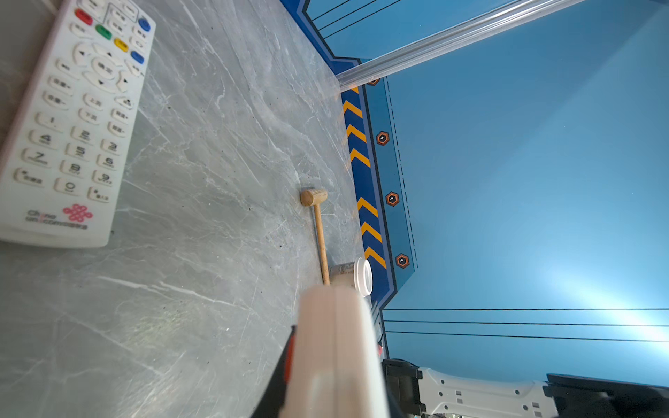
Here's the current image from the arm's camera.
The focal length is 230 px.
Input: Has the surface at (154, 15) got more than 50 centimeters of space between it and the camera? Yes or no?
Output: No
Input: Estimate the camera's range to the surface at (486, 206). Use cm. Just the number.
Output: 69.3
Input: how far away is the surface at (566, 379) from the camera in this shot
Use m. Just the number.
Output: 0.351
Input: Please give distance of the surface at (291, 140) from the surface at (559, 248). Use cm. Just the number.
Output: 75.4
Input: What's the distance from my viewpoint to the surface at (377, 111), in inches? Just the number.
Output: 31.8
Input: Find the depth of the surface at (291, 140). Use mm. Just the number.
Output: 425
